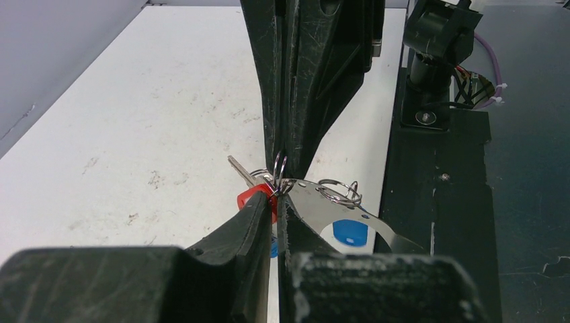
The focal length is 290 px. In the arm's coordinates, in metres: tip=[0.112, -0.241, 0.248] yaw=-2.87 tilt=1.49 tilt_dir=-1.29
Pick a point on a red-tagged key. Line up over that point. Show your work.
Red-tagged key: at (266, 191)
Spot straight below the gripper: (306, 293)
Error right in the picture ≈ -0.002 m
Error up in the picture ≈ 0.001 m
Picture right, in the arm's axes = (cos(yaw), sin(yaw)) = (cos(-2.87), sin(-2.87)) = (-0.963, -0.268)
Picture up, in the arm's axes = (-sin(yaw), cos(yaw)) = (0.268, -0.963)
Move = error right × picture right + error up × picture up = -0.002 × (-0.963, -0.268) + 0.001 × (0.268, -0.963) = (0.002, 0.000) m
Target = tip + move = (0.112, -0.241) + (0.002, 0.000) = (0.114, -0.241) m
Length of the move = √(0.002² + 0.000²) = 0.002 m
Lined up to begin with (within 0.02 m)? 0.002 < 0.02, so yes
